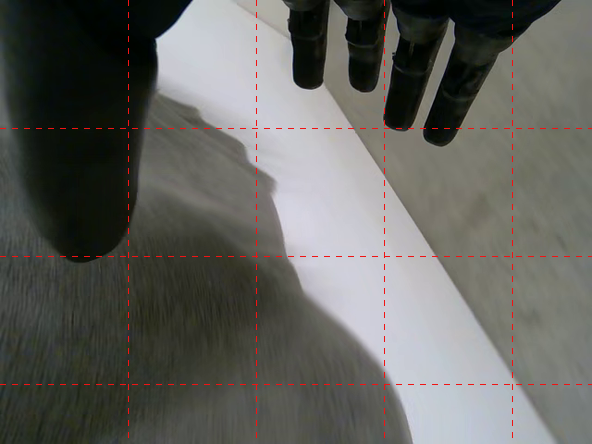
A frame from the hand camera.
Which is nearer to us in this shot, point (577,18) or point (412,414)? Point (412,414)
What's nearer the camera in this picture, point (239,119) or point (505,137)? Point (239,119)
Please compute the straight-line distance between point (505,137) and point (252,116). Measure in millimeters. 419 millimeters
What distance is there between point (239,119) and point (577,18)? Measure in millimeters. 531 millimeters
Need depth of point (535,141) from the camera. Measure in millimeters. 564 millimeters
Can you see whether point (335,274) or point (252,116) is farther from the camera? Point (252,116)
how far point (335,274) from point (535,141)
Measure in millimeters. 425 millimeters
